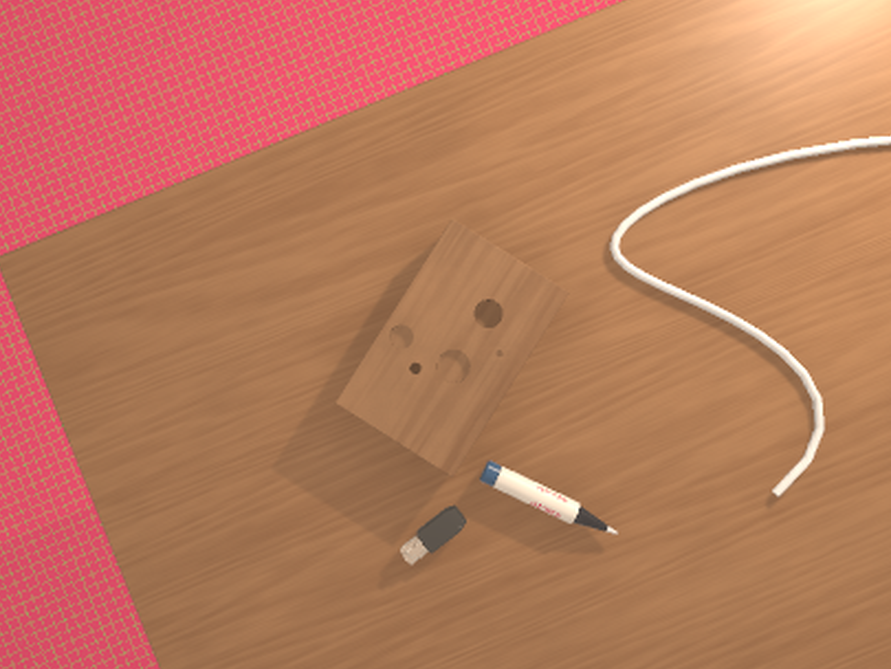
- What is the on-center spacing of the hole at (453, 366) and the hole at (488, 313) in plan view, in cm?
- 4 centimetres
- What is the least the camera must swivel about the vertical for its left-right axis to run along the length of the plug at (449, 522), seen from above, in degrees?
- 37°
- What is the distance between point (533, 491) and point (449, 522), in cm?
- 6 centimetres
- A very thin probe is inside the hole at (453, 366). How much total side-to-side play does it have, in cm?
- 2 centimetres
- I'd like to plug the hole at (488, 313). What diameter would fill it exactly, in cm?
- 2 centimetres
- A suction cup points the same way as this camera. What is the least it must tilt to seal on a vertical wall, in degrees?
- 86°
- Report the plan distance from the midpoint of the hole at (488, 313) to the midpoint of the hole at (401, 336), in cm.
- 6 centimetres
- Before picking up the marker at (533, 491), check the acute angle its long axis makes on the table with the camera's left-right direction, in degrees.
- 25°
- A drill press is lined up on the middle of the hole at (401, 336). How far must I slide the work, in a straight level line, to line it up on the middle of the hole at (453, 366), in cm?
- 4 centimetres
